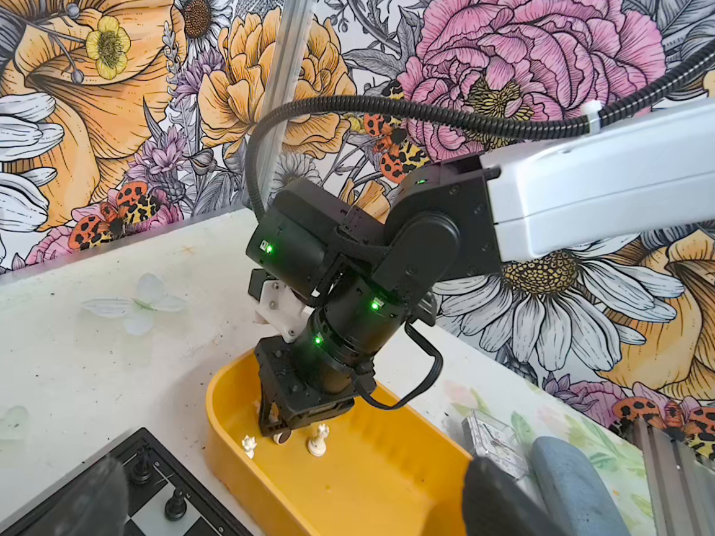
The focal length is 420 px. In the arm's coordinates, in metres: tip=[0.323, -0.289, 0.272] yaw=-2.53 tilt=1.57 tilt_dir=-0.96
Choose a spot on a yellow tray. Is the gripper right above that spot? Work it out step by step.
Yellow tray: pixel (359, 512)
Spot straight below the gripper: below the image
Gap right in the image ≈ 0.127 m
Gap up in the image ≈ 0.171 m
Image right, in the arm's axes = (cos(yaw), sin(yaw)) = (cos(-2.53), sin(-2.53)) = (-0.819, -0.574)
Image up, in the arm's axes = (-sin(yaw), cos(yaw)) = (0.574, -0.819)
Move = gap right × image right + gap up × image up = 0.127 × (-0.819, -0.574) + 0.171 × (0.574, -0.819) = (-0.006, -0.213) m
Target = tip + move = (0.323, -0.289) + (-0.006, -0.213) = (0.317, -0.502) m
Length of the move = √((-0.006)² + (-0.213)²) = 0.213 m
Lined up (within 0.02 m)? 0.213 ≥ 0.02, so no
